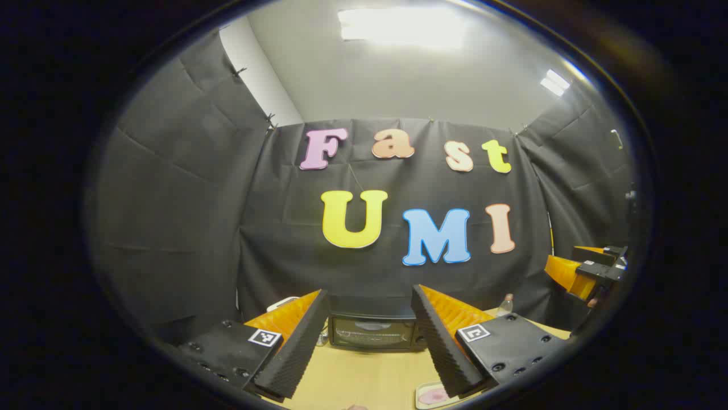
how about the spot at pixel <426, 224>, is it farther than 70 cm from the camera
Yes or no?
yes
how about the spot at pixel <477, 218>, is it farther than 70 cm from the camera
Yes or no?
yes
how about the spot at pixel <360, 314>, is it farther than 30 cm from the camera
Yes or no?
yes
